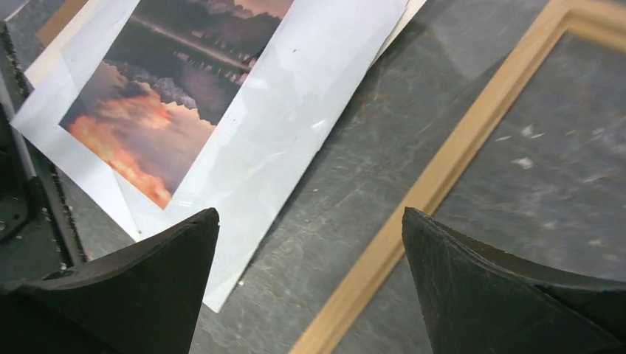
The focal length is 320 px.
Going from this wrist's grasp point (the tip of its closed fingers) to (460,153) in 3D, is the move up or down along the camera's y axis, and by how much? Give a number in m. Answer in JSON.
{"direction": "up", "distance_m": 0.035}

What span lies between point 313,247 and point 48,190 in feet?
1.006

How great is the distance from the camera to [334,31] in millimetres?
281

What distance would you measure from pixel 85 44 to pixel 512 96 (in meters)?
0.472

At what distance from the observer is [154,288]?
90 millimetres

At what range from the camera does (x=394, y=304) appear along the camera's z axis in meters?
0.224

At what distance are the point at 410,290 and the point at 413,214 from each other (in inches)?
4.44

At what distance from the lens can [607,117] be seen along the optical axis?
22.2 cm

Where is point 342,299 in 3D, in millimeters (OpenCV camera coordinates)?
(22, 85, 223)

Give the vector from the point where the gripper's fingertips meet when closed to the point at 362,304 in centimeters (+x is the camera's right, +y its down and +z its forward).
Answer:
(3.7, 7.2, 7.6)

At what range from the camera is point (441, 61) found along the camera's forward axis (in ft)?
0.873

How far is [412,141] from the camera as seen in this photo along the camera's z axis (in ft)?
0.832

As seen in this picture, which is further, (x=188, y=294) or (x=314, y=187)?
(x=314, y=187)

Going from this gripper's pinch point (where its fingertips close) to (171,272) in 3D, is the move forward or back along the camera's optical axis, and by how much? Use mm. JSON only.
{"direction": "back", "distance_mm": 49}

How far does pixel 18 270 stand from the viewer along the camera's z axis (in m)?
0.320

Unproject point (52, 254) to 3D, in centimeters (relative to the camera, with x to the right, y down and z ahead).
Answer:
(-25.9, 7.7, 31.6)

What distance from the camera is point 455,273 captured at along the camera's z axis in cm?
9.4

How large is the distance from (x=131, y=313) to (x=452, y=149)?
21.7 cm

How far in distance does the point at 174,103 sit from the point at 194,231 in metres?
0.243

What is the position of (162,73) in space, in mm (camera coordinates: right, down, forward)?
(-159, -112, 338)

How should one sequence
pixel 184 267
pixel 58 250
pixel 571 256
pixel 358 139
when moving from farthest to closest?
pixel 58 250 → pixel 358 139 → pixel 571 256 → pixel 184 267

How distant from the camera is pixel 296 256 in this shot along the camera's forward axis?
0.252 metres

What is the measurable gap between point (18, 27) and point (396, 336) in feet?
2.059

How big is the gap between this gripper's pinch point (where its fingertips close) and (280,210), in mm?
120

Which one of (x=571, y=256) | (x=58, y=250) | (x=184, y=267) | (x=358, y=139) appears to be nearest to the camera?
(x=184, y=267)

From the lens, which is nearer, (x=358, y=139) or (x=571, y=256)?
(x=571, y=256)

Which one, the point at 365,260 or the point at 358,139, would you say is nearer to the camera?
the point at 365,260
